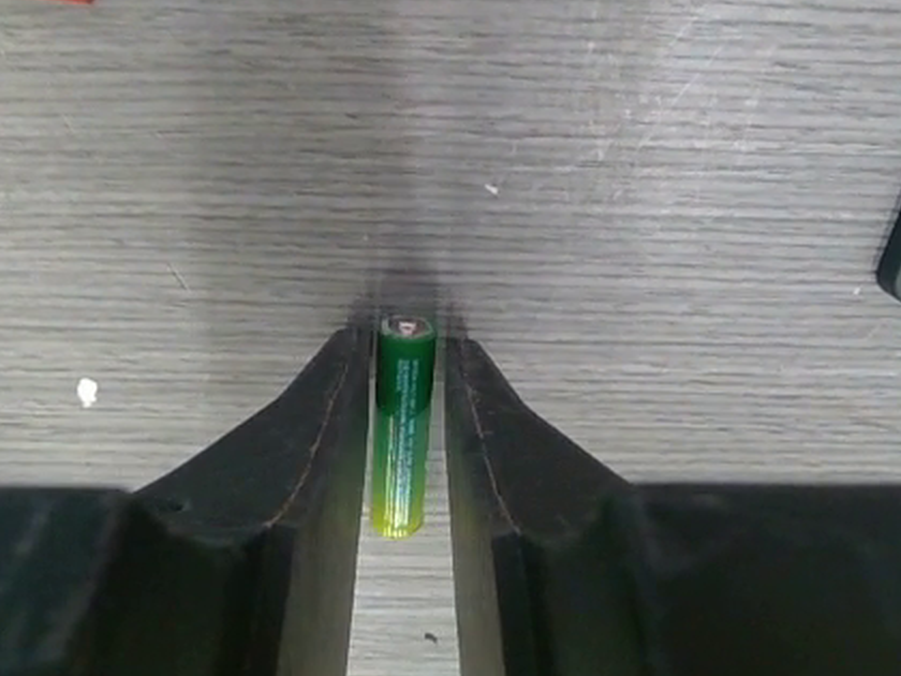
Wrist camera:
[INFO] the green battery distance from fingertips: 0.2 inches
